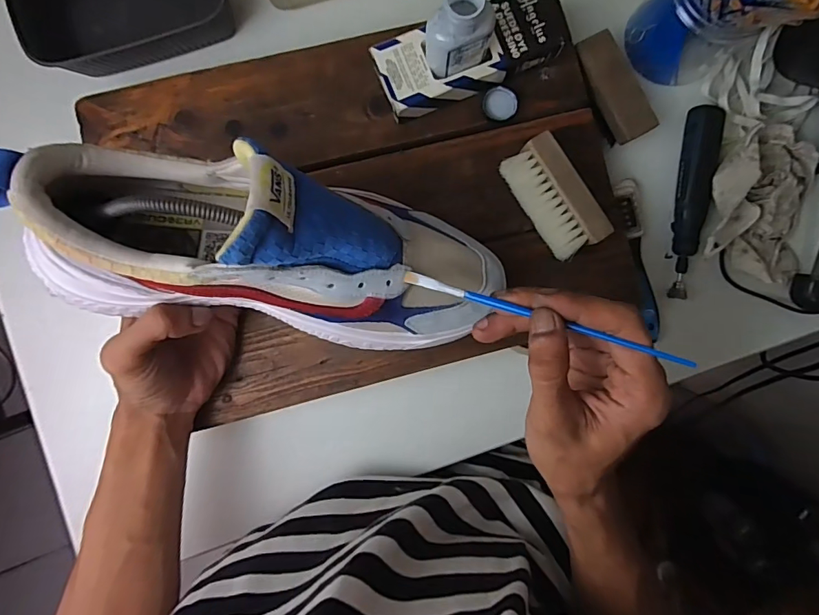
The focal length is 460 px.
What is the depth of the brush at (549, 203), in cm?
36.5
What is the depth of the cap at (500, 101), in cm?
37.9
